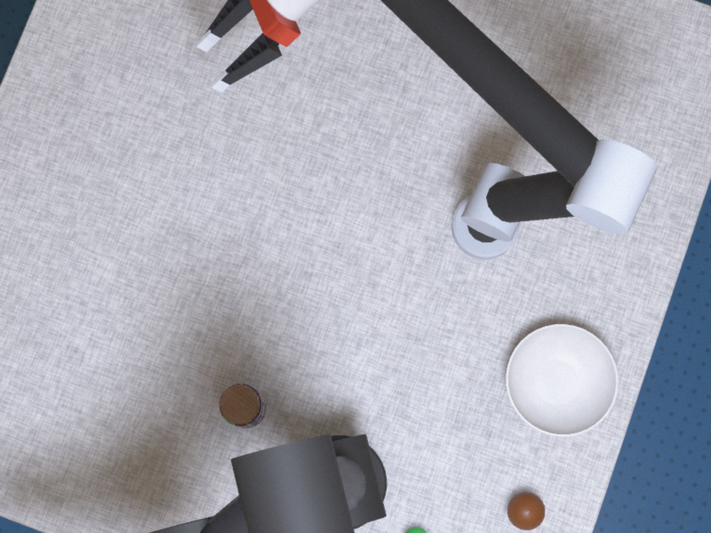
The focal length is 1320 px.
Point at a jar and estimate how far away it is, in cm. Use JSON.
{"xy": [243, 406], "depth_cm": 187.3}
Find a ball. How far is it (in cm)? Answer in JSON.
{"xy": [526, 511], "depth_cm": 193.2}
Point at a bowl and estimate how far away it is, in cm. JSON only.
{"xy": [562, 380], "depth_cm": 201.3}
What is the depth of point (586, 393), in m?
2.007
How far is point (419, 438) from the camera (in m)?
2.003
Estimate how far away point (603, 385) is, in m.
1.992
